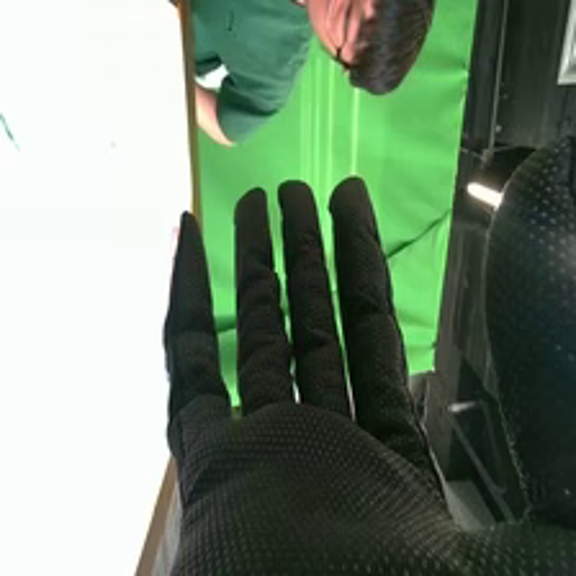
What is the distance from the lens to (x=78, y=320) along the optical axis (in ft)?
0.628

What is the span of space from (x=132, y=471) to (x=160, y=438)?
2.28 inches

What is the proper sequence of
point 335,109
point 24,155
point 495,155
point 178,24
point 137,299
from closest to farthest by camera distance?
point 24,155 < point 137,299 < point 178,24 < point 335,109 < point 495,155

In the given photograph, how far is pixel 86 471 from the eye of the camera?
0.640 feet

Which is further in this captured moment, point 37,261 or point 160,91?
point 160,91

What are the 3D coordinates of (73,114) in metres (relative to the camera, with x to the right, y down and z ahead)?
(-0.143, -0.063, 0.189)

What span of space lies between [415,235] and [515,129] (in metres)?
1.211

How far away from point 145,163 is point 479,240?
2.421m

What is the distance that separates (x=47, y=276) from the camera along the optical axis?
0.548 feet

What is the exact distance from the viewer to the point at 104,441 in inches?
8.47

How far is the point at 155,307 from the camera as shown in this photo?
1.004 ft

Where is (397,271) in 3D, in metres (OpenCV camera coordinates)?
(0.516, -0.040, 1.408)

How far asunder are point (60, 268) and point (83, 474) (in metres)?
0.078

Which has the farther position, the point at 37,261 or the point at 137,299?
the point at 137,299

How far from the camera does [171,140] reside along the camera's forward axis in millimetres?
360

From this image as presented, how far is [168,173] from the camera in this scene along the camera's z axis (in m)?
0.348

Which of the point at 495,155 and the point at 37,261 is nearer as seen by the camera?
the point at 37,261

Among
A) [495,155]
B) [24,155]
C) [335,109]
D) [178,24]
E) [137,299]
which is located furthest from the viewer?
[495,155]

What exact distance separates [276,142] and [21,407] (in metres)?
1.220

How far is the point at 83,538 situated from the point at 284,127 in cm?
120.9

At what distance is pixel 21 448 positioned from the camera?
5.87 inches

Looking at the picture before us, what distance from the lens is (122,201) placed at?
0.246 meters

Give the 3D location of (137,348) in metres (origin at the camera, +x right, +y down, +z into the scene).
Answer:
(-0.142, 0.033, 0.268)
